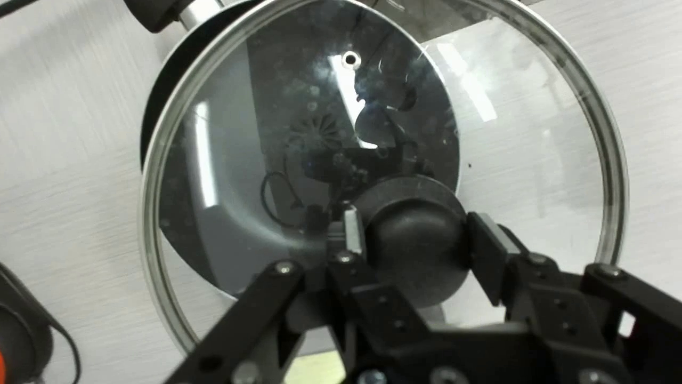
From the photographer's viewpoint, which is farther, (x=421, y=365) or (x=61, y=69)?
(x=61, y=69)

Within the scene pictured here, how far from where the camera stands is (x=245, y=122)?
21.3 centimetres

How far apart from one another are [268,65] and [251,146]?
44 mm

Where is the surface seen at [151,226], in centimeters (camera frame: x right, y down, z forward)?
(-10.5, 1.8, 21.5)

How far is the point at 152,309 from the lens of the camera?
454 mm

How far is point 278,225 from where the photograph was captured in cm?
22.5

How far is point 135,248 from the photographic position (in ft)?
1.44

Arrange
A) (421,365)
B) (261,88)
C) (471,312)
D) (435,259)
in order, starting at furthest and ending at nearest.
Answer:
(471,312), (261,88), (435,259), (421,365)

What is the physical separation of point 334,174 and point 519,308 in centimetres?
12.7

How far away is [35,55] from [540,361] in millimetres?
501

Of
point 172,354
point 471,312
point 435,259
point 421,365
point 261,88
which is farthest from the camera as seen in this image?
point 172,354

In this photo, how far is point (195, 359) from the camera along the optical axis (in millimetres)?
85

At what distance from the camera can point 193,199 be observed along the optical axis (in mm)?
218

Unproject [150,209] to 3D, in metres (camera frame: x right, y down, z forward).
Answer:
(-0.105, 0.009, 0.214)

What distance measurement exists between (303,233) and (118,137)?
0.955 ft

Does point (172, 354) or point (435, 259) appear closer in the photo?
point (435, 259)

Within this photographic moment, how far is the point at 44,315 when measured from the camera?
1.519 ft

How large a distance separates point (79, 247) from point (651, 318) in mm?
510

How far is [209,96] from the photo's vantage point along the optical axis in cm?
20.9

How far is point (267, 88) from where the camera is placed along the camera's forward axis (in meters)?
0.21

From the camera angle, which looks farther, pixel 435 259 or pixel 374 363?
pixel 435 259

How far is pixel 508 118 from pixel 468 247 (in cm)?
25.0

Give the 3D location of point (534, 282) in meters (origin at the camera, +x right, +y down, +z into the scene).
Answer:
(0.054, 0.025, 0.111)
